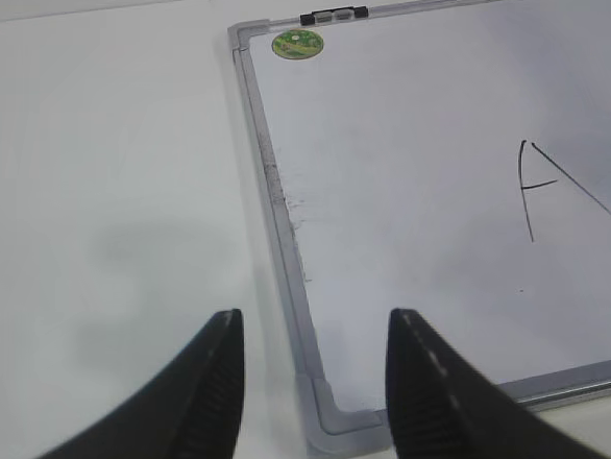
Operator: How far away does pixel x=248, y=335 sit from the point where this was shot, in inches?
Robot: about 13.7 inches
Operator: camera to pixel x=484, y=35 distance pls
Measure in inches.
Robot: about 21.0 inches
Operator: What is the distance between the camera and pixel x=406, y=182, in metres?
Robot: about 0.420 metres
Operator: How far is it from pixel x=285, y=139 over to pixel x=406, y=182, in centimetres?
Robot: about 11.4 centimetres
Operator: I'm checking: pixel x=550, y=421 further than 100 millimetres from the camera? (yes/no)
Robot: yes
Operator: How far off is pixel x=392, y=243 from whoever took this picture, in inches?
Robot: about 15.2 inches
